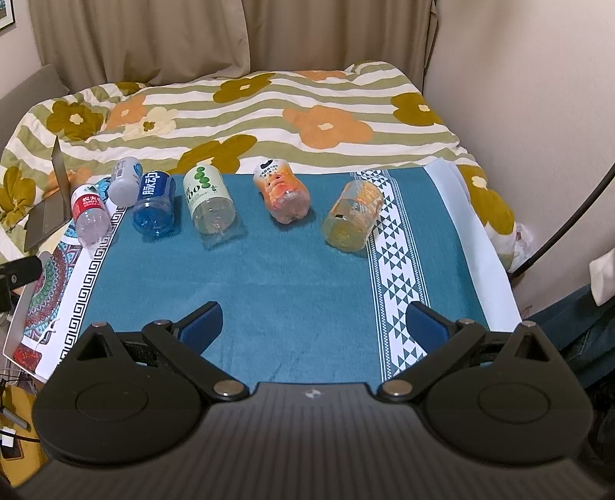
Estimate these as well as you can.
Find out if the surface at 316,378 is farther than 0.4 m from the camera No.
What distance separates the surface at 173,319 from the camera? (Unit: meters) Digits only. 0.304
How far does the surface at 168,224 lie from the point of view of this shot? (Unit: meters) Digits only. 0.367
Camera distance of the surface at 271,315? (Unit: meters) Digits only. 0.313
nearer the camera? the surface at 213,127 or the surface at 352,74 surface at 213,127
Let me know whether the surface at 176,212 is farther from the camera than 0.2 m. Yes.
